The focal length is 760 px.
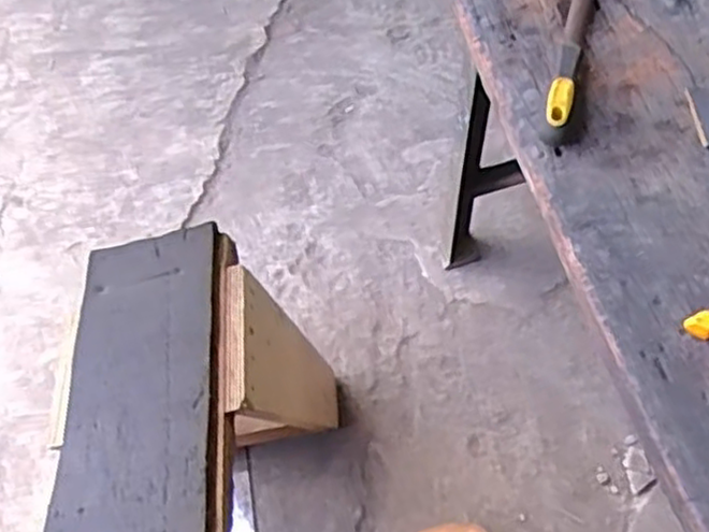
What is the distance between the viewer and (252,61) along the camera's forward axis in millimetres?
1319

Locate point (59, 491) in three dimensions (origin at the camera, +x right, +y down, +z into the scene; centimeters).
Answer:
(-23.7, 18.1, 66.3)

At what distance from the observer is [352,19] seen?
1.330 m

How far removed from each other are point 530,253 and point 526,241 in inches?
0.86

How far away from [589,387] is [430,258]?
27.1 cm

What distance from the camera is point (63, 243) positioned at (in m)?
1.183

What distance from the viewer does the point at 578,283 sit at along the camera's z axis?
551 mm

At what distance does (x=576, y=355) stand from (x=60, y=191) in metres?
0.824

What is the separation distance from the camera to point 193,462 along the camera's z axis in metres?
0.641

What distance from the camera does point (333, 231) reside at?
110.0cm

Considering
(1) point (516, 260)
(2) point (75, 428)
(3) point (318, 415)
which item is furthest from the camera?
(1) point (516, 260)

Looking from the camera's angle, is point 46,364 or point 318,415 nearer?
point 318,415

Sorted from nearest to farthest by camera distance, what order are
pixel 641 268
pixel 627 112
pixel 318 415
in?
pixel 641 268
pixel 627 112
pixel 318 415

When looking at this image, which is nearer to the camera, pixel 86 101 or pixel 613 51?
pixel 613 51

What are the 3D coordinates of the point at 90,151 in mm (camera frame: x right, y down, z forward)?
(-421, -188, 1257)

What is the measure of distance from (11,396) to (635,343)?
0.851m

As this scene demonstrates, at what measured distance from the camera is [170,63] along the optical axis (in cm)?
133.9

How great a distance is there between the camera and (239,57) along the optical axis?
1333 mm

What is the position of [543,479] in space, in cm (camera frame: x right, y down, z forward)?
(21.8, 24.3, 88.1)

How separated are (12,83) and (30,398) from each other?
634 millimetres

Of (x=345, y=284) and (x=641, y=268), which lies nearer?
(x=641, y=268)

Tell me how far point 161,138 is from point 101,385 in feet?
2.131

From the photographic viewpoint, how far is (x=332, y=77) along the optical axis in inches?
50.13
